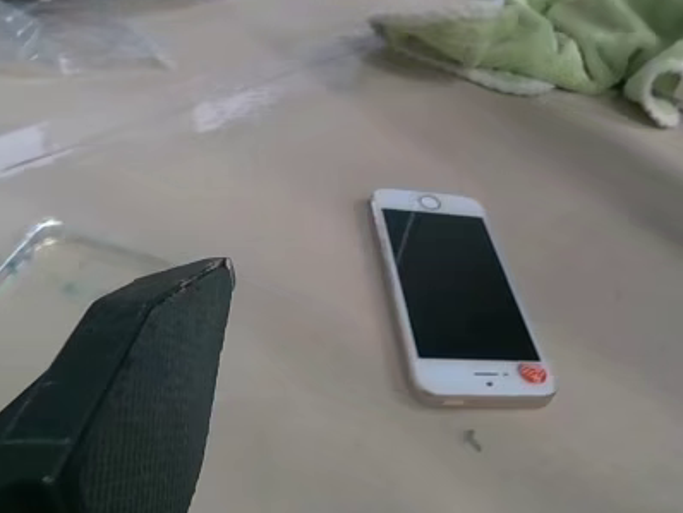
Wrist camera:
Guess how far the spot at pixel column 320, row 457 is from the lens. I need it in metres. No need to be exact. 0.20 metres
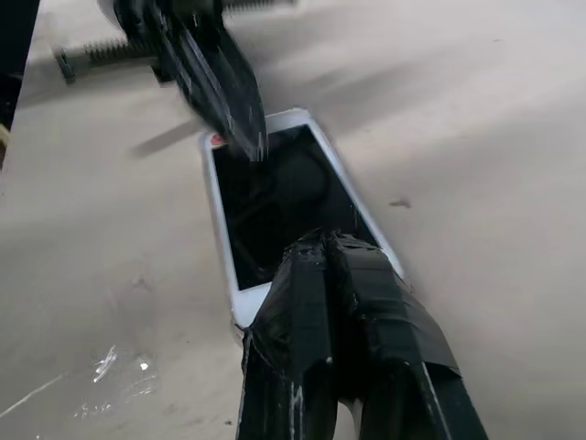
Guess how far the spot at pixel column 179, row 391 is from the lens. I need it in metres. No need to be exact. 0.10 metres
